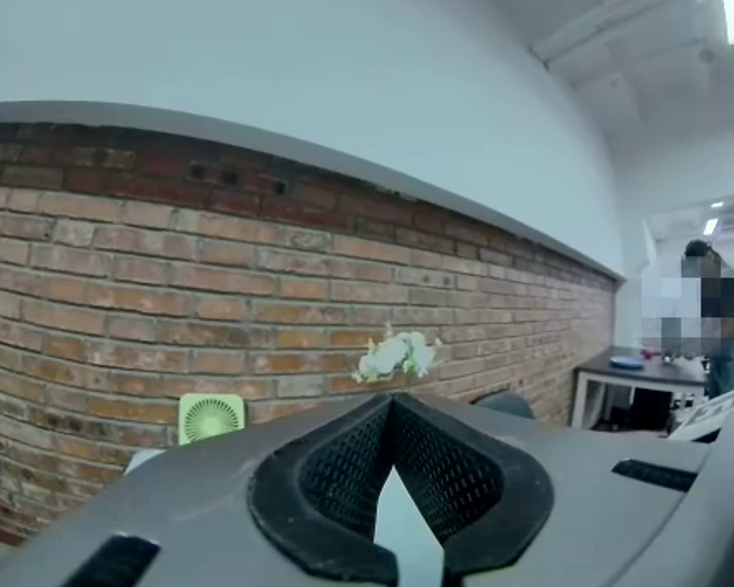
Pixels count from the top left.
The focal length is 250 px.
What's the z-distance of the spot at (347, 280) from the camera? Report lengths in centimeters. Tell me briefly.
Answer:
Depth: 63.2 cm.
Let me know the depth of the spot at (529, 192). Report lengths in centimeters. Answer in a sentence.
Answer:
Its depth is about 79.1 cm.
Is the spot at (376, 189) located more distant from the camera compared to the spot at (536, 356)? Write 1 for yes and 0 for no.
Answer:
0
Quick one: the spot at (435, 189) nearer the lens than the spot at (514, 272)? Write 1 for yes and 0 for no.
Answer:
1
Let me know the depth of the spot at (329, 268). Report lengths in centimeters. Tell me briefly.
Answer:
61.0 cm from the camera.
